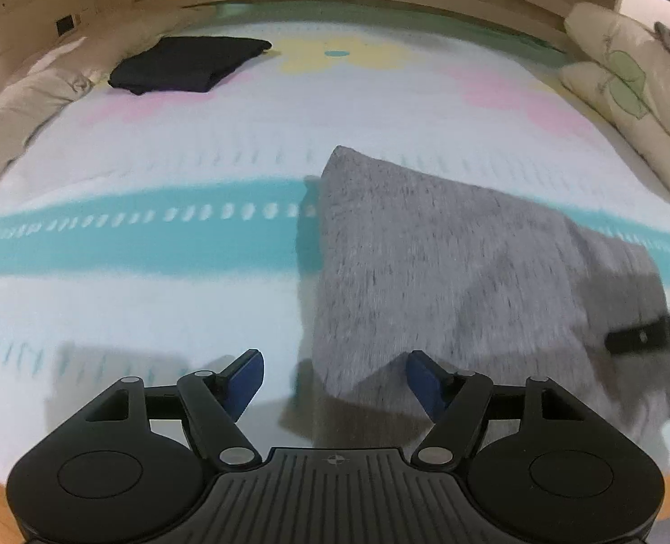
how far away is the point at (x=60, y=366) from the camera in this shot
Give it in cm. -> 17.9 cm.
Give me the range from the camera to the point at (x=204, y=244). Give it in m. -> 0.255 m.
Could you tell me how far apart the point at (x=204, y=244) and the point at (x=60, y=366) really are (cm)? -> 15.1 cm.
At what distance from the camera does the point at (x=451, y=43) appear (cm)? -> 72.2 cm.
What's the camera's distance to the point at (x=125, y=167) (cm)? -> 33.4 cm.
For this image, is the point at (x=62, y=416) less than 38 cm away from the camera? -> Yes.
